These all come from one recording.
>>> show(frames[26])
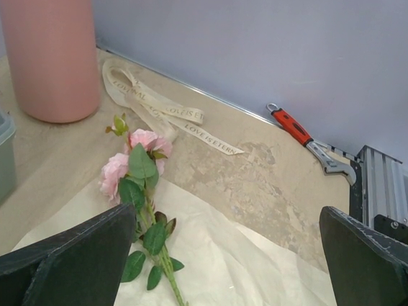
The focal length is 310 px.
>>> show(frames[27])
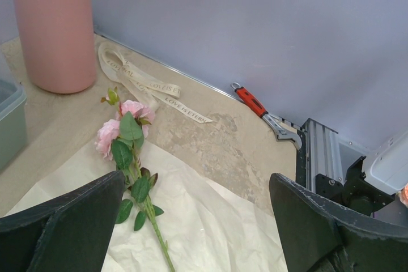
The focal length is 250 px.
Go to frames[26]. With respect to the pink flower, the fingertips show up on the right side of the frame.
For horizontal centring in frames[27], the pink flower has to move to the right.
